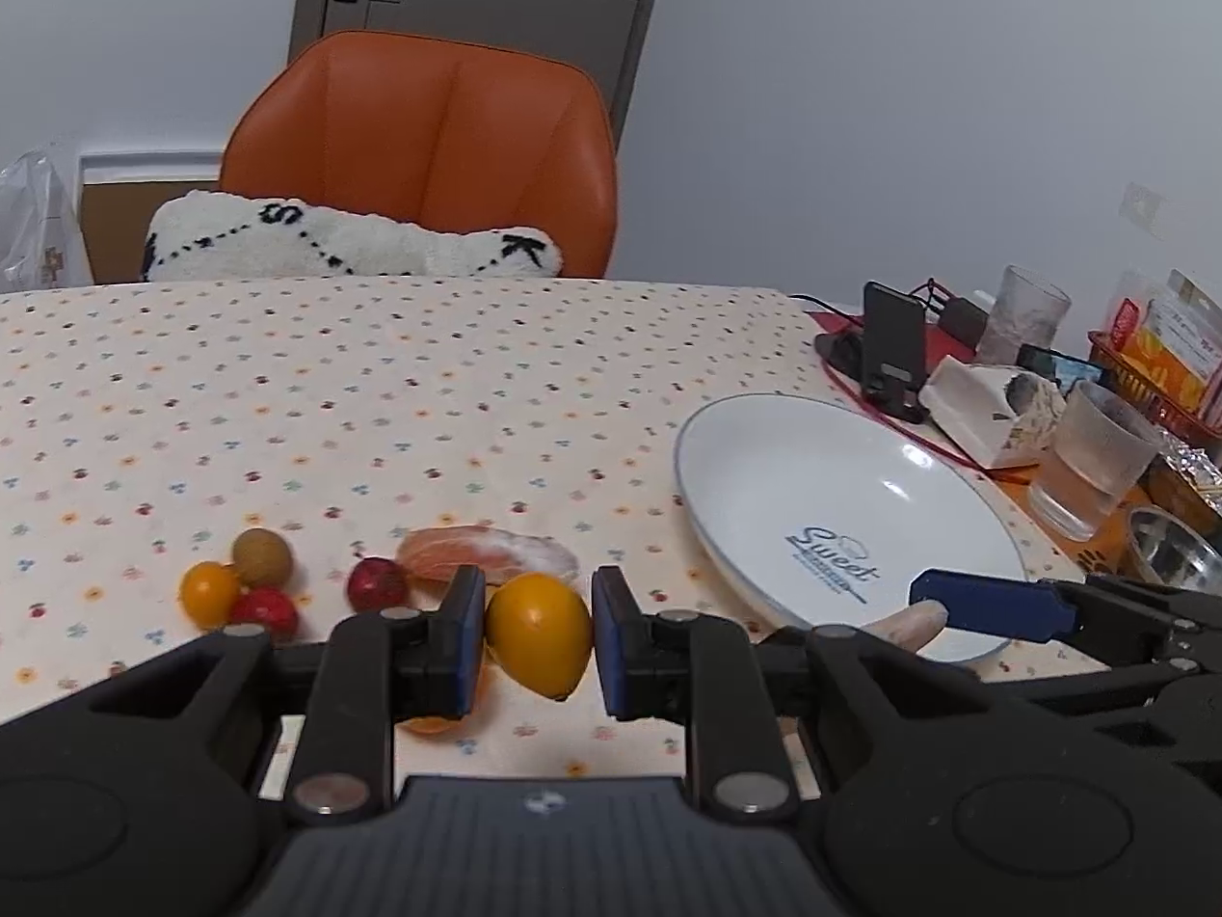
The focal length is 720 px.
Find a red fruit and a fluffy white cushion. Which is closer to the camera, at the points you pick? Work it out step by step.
Red fruit: at (375, 584), depth ≈ 26.1 cm
Fluffy white cushion: at (209, 236), depth ≈ 70.5 cm
Depths: 26.1 < 70.5
Answer: red fruit
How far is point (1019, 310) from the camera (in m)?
0.561
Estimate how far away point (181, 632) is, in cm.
23.9
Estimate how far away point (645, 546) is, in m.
0.338
